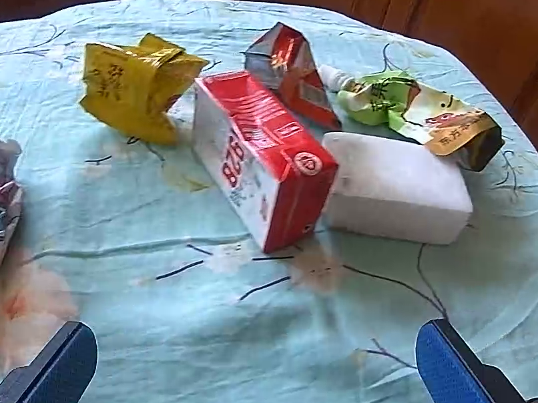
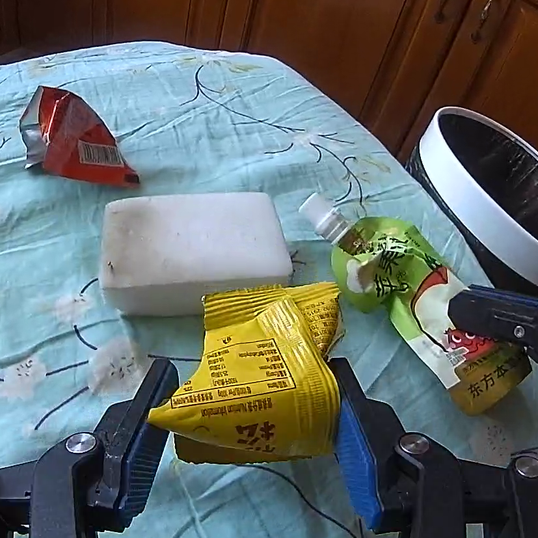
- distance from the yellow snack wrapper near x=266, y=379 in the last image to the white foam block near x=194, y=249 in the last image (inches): 3.1
